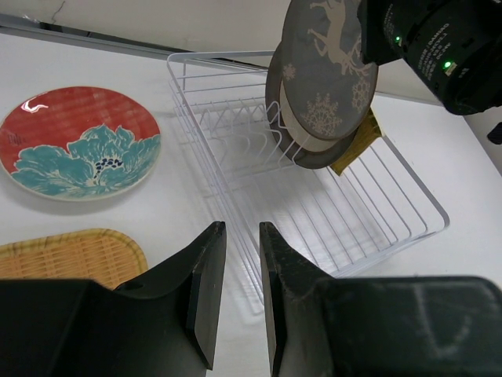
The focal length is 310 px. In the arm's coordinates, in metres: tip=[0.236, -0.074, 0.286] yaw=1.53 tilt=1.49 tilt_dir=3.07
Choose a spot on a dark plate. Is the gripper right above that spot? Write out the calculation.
Dark plate: at (329, 71)
Where the gripper would land: (186, 330)
Gap right in the picture ≈ 0.141 m
Gap up in the picture ≈ 0.301 m
Picture right, in the arm's axes = (cos(yaw), sin(yaw)) = (cos(1.53), sin(1.53)) = (0.041, 0.999)
Picture up, in the arm's axes = (-sin(yaw), cos(yaw)) = (-0.999, 0.041)
Move = gap right × picture right + gap up × picture up = 0.141 × (0.041, 0.999) + 0.301 × (-0.999, 0.041) = (-0.295, 0.153) m
Goal = tip + move = (0.236, -0.074) + (-0.295, 0.153) = (-0.059, 0.079) m
Distance to move = √((-0.295)² + 0.153²) = 0.332 m
Lined up (within 0.02 m)? 0.332 ≥ 0.02, so no
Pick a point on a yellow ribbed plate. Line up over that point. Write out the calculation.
Yellow ribbed plate: at (357, 145)
Where the gripper would land: (186, 330)
Gap right in the picture ≈ 0.226 m
Gap up in the picture ≈ 0.259 m
Picture right, in the arm's axes = (cos(yaw), sin(yaw)) = (cos(1.53), sin(1.53)) = (0.041, 0.999)
Picture up, in the arm's axes = (-sin(yaw), cos(yaw)) = (-0.999, 0.041)
Move = gap right × picture right + gap up × picture up = 0.226 × (0.041, 0.999) + 0.259 × (-0.999, 0.041) = (-0.249, 0.236) m
Goal = tip + move = (0.236, -0.074) + (-0.249, 0.236) = (-0.013, 0.162) m
Distance to move = √((-0.249)² + 0.236²) = 0.343 m
Already lined up (within 0.02 m)? 0.343 ≥ 0.02, so no
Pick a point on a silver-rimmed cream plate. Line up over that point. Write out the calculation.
Silver-rimmed cream plate: at (302, 145)
Where the gripper would land: (186, 330)
Gap right in the picture ≈ 0.143 m
Gap up in the picture ≈ 0.263 m
Picture right, in the arm's axes = (cos(yaw), sin(yaw)) = (cos(1.53), sin(1.53)) = (0.041, 0.999)
Picture up, in the arm's axes = (-sin(yaw), cos(yaw)) = (-0.999, 0.041)
Move = gap right × picture right + gap up × picture up = 0.143 × (0.041, 0.999) + 0.263 × (-0.999, 0.041) = (-0.257, 0.154) m
Goal = tip + move = (0.236, -0.074) + (-0.257, 0.154) = (-0.021, 0.080) m
Distance to move = √((-0.257)² + 0.154²) = 0.300 m
Already lined up (within 0.02 m)? 0.300 ≥ 0.02, so no
